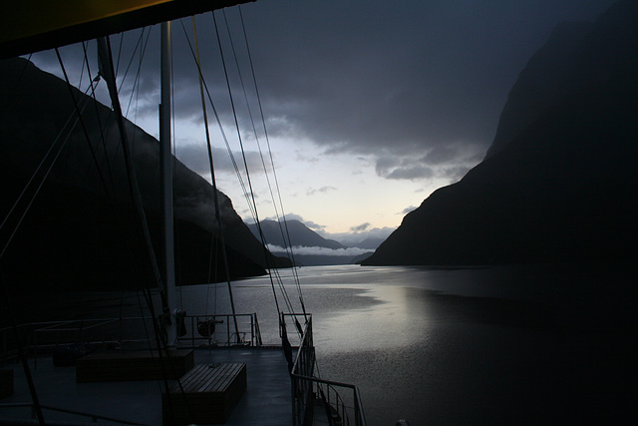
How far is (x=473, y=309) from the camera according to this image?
54938 mm

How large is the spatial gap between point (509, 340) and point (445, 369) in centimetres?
1264

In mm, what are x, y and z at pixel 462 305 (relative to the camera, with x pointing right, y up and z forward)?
(22853, -14811, 60188)

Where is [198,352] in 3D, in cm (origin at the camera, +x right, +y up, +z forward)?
(-352, -410, 1105)

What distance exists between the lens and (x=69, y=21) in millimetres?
2188

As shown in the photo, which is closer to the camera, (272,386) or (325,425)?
(272,386)

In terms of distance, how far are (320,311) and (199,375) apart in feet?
176

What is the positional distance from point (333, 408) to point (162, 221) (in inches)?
387

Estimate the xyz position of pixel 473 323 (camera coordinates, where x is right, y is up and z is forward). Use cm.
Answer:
(1745, -1254, 4269)

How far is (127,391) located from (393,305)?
199 feet

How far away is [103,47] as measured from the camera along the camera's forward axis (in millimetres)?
9469

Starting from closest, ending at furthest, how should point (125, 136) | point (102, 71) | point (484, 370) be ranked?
point (125, 136) < point (102, 71) < point (484, 370)

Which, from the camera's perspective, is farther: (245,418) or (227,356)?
(227,356)

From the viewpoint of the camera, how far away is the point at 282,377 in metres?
8.38

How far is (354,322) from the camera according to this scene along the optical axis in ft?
152

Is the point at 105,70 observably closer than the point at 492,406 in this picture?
Yes

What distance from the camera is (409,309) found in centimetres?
5756

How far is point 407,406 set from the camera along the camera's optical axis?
1792 centimetres

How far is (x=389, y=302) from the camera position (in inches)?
2731

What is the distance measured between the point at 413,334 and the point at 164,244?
32.8m

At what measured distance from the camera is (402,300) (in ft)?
235

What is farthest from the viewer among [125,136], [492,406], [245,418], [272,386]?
[492,406]

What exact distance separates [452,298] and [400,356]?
4703cm
